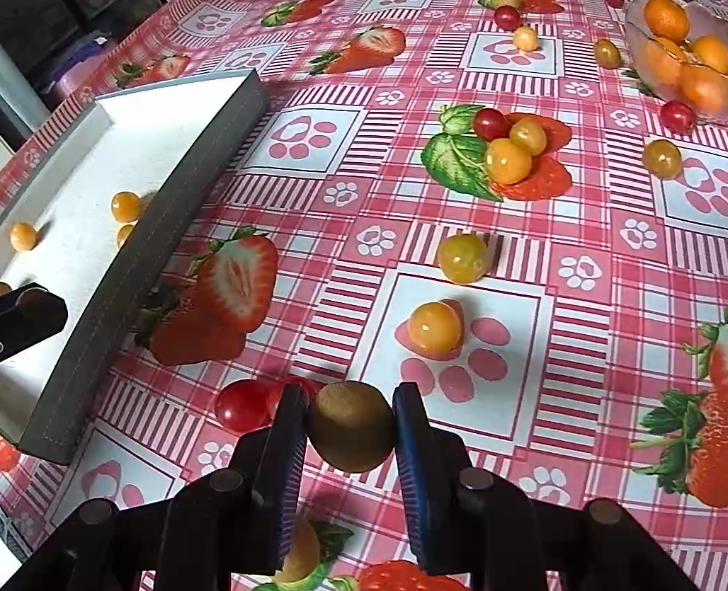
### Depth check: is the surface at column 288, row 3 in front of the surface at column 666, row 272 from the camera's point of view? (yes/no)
No.

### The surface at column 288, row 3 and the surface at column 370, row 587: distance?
58.0 centimeters.

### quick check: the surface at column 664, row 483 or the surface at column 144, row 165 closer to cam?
The surface at column 664, row 483.

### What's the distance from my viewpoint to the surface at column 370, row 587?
12.9 centimeters.

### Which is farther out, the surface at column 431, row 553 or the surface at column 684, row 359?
The surface at column 684, row 359.

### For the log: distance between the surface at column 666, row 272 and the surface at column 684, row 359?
4.2 centimeters.

